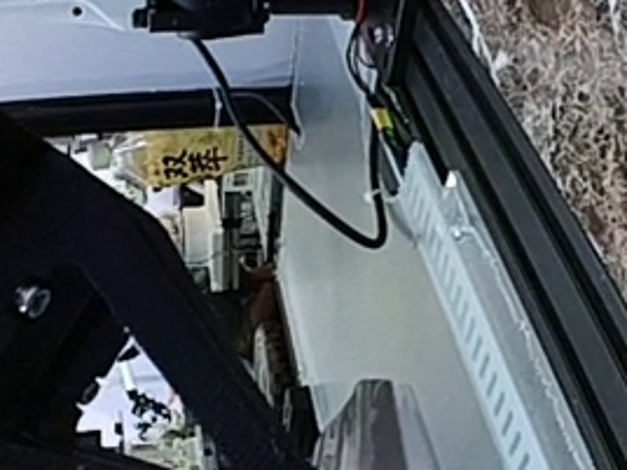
Not the pixel distance, the real one: how far is the spot at pixel [534, 270] from the spot at pixel [527, 10]?
Answer: Around 4.2 inches.
Which is closer: the spot at pixel [178, 97], the spot at pixel [457, 178]?
Answer: The spot at pixel [457, 178].
How far off is the spot at pixel [527, 10] from whoever took this picture?
Answer: Around 12.1 inches.
Camera-to-spot at pixel [534, 270] range?
Answer: Around 12.5 inches.
